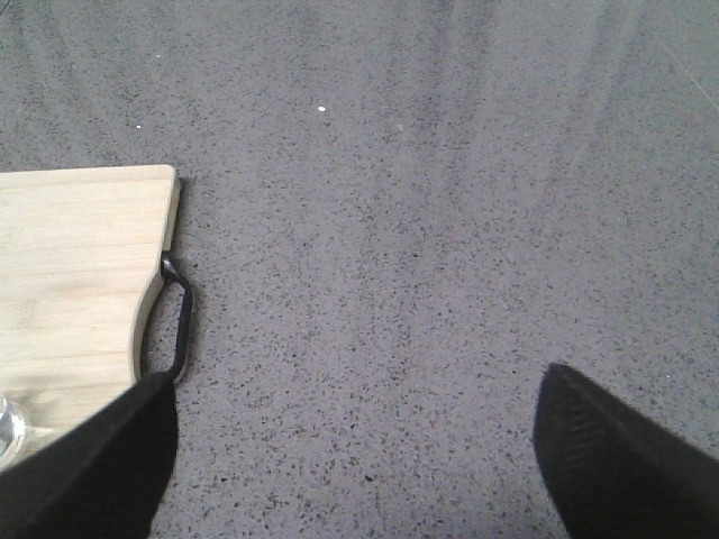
Q1. Is the camera closer to point x=376, y=56 than to point x=89, y=215?
A. No B. Yes
A1. A

Q2. Is point x=635, y=376 or point x=530, y=237 the nearer one?
A. point x=530, y=237 B. point x=635, y=376
A2. B

Q3. Compute the depth of point x=311, y=42 in camera coordinates.
A. 10.5 inches B. 5.0 inches C. 2.4 inches D. 22.0 inches
A3. D

Q4. Point x=203, y=349 is how far from the camera?
A. 12.8 inches B. 20.8 inches
A4. A

Q5. What's the z-distance of point x=426, y=503 from the camera?
A. 5.8 inches B. 19.8 inches C. 10.7 inches D. 3.1 inches
A5. C

